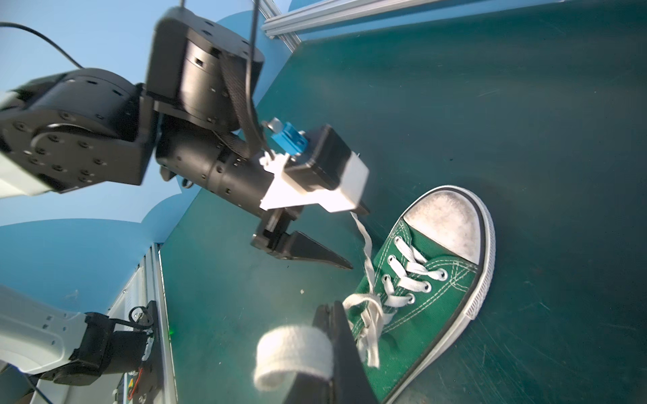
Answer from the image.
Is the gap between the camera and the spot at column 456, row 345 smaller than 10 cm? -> Nope.
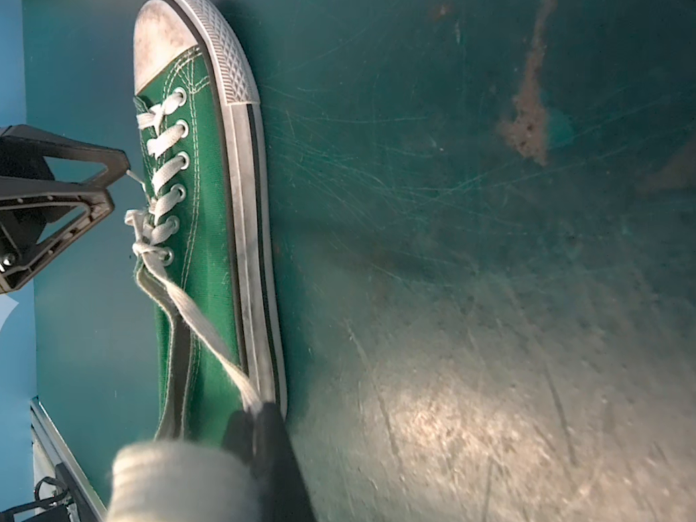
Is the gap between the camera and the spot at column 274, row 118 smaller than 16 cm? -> Nope.
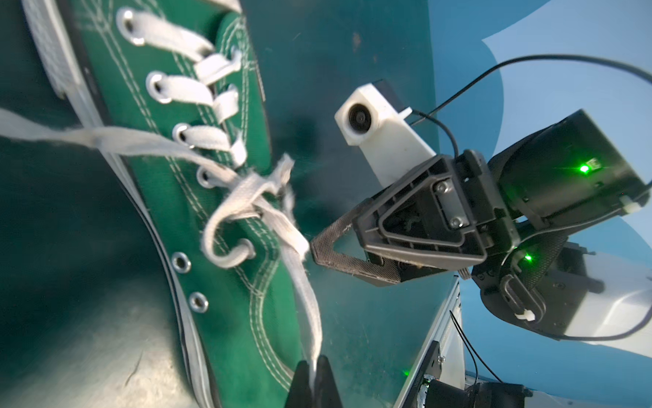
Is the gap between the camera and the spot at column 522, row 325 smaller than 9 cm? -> Nope.
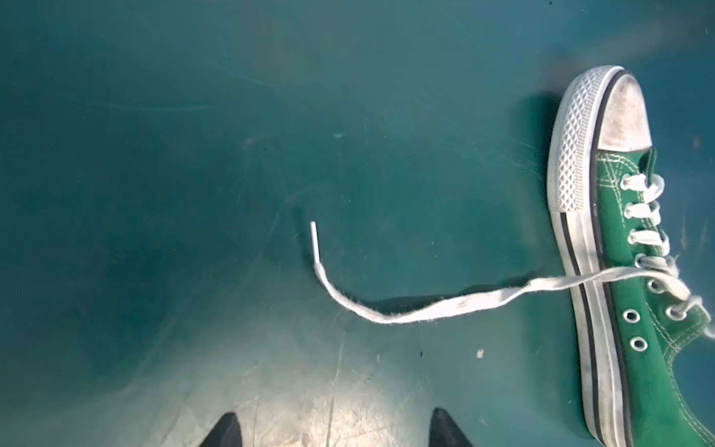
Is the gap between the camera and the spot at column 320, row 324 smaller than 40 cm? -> Yep.
